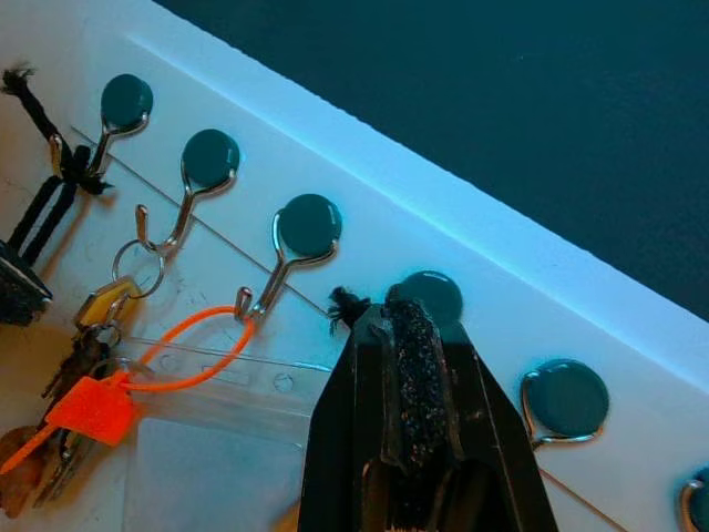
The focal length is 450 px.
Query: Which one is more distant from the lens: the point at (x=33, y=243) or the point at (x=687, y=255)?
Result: point at (x=33, y=243)
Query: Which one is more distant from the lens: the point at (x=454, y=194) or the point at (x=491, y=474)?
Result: point at (x=454, y=194)
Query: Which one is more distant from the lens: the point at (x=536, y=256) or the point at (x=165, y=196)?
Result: point at (x=165, y=196)
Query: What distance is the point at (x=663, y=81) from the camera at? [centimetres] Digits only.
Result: 13.7
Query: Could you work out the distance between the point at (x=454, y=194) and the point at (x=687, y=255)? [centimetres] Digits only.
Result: 6.8
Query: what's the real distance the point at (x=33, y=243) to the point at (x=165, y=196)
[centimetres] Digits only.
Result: 5.2
